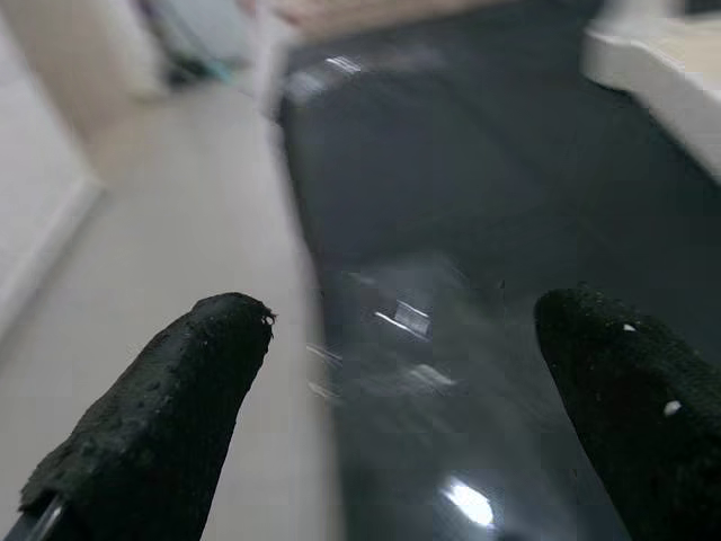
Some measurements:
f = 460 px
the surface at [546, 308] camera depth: 9.8 centimeters
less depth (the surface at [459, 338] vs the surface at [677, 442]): The surface at [677, 442]
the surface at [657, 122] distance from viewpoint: 37.8 centimeters
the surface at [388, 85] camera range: 58.6 centimeters
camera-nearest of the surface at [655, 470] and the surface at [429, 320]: The surface at [655, 470]
